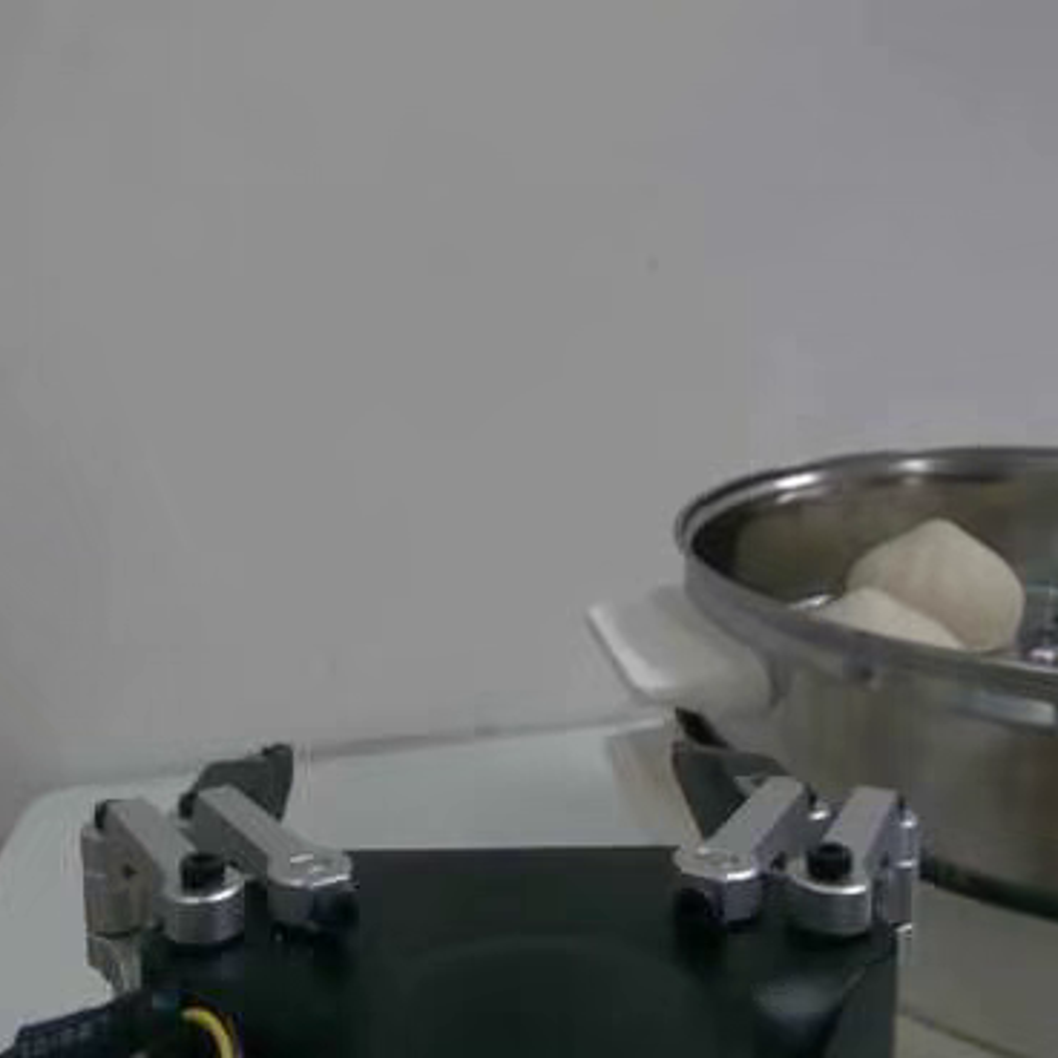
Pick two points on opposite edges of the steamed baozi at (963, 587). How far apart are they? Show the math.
Actual span ≈ 7.1 cm
Edge pixels: (877, 544), (1021, 616)
Span in the image = √((1021 - 877)² + (616 - 544)²) = 161 px
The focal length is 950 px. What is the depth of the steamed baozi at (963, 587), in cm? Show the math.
Distance from the camera = focal length · actual span / span in the image = 950 · 7.1 / 161 = 41.9 cm
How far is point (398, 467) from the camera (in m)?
0.65
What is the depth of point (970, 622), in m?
0.42
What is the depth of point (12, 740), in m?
0.68
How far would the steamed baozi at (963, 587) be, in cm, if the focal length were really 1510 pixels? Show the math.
Distance from the camera = focal length · actual span / span in the image = 1510 · 7.1 / 161 = 66.6 cm
